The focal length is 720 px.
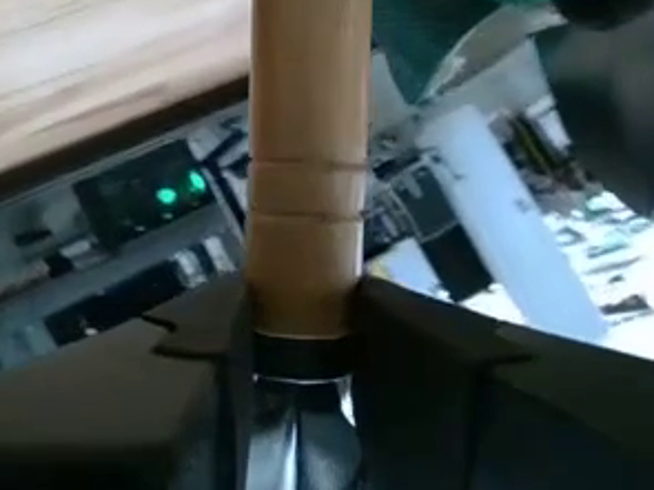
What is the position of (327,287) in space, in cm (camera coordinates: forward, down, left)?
(10.0, 0.6, 0.0)

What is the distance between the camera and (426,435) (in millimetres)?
80

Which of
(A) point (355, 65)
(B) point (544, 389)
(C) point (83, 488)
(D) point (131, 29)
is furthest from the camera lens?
(D) point (131, 29)

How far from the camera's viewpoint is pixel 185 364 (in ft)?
0.208

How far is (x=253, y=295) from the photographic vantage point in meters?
0.100

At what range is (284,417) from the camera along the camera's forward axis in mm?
100

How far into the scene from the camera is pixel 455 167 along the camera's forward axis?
6.088 meters

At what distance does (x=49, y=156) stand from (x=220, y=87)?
139 millimetres

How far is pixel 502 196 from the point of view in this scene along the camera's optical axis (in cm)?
597.6

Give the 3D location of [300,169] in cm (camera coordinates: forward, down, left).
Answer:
(9.8, -1.0, 0.4)

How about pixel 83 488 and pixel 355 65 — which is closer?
pixel 83 488

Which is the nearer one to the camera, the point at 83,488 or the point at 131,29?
the point at 83,488

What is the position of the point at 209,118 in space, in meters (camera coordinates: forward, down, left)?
(0.545, -0.098, 0.091)

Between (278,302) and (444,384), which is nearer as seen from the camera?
(444,384)

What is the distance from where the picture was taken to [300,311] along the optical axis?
0.328ft

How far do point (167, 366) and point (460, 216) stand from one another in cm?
613.4

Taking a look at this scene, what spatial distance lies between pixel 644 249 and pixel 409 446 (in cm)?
548.3

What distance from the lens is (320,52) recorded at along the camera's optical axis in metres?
0.096

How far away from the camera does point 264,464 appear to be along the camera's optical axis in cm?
9.9

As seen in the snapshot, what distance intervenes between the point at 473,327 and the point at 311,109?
3.6 cm

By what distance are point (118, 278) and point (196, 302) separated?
9.841 ft

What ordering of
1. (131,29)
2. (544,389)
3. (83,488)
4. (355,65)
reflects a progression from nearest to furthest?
1. (83,488)
2. (544,389)
3. (355,65)
4. (131,29)

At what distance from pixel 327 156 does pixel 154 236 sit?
2.914 m
